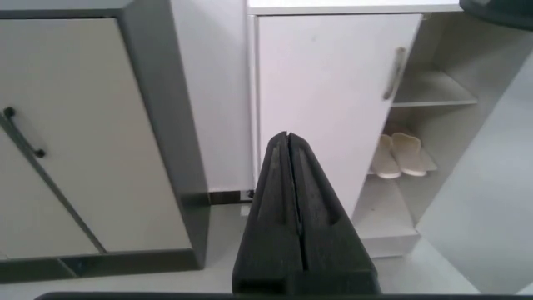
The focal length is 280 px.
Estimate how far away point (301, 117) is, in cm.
48.7
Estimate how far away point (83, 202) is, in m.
0.60
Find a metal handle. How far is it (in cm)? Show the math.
Location: (395, 78)
Opposite edges: (388, 99), (402, 46)
Span in pixels = √((402 - 388)² + (99 - 46)²) = 55 px
Physical span ≈ 8.7 cm
Distance from the camera = focal length × physical span / span in pixels = 280 × 8.7 / 55 = 44.3 cm
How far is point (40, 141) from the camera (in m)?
0.49
